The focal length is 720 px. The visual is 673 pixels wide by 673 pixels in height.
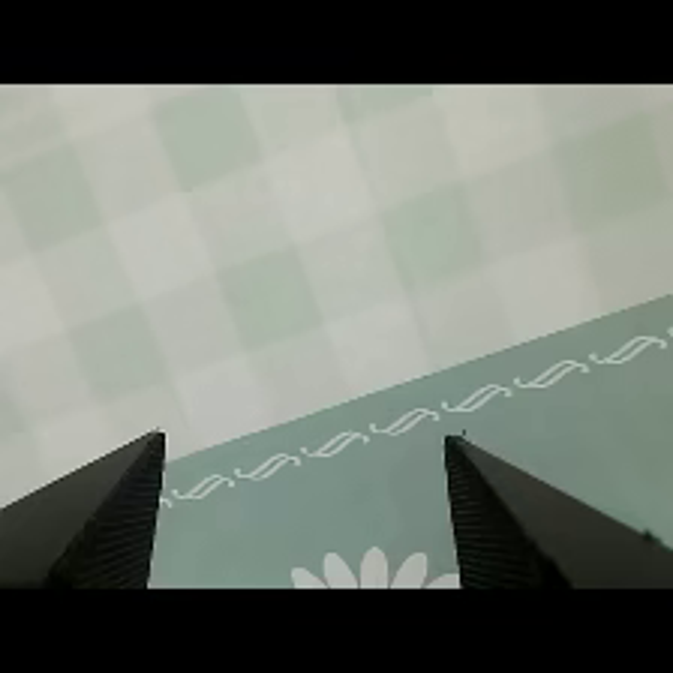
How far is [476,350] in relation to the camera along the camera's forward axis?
1.086 ft

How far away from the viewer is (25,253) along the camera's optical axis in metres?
0.34

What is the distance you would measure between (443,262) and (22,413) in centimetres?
21.8

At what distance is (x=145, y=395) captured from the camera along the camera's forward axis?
0.35 meters

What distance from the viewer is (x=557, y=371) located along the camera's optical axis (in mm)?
330

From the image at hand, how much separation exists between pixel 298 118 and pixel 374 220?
55 mm

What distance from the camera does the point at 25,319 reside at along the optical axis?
349mm

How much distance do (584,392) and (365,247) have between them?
120 mm

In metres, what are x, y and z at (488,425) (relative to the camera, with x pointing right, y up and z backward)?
(0.082, -0.036, -0.338)

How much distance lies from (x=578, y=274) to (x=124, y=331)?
0.691 feet

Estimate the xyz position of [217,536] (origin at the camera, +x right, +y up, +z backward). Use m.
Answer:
(-0.048, -0.095, -0.362)

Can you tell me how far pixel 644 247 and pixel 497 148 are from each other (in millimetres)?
78

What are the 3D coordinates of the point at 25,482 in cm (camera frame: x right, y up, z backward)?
(-14.7, -6.9, -36.8)

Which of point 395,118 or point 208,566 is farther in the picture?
point 208,566

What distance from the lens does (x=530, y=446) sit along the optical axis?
33.8 cm

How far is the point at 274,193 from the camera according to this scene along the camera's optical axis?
1.062 feet

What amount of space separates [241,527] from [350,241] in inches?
5.94

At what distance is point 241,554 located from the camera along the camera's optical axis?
1.189 ft

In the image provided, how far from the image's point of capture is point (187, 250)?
33.3cm
